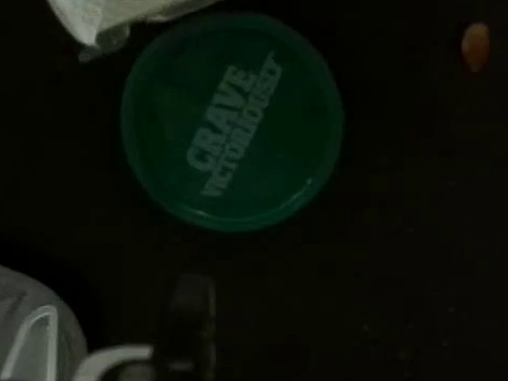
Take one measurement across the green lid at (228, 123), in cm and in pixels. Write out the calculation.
True span ~ 8.8 cm
Endpoints: (126, 158), (338, 87)
Span in the image = sqrt((338 - 126)**2 + (158 - 87)**2) = 224 px
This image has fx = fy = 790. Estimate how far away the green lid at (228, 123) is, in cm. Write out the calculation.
Distance from the camera = focal length * true span / span in the image = 790 * 8.8 / 224 = 31.0 cm
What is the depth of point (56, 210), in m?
0.324
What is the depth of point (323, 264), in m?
0.331
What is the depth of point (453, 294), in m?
0.334
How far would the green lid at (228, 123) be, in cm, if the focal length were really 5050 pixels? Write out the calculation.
Distance from the camera = focal length * true span / span in the image = 5050 * 8.8 / 224 = 198.4 cm
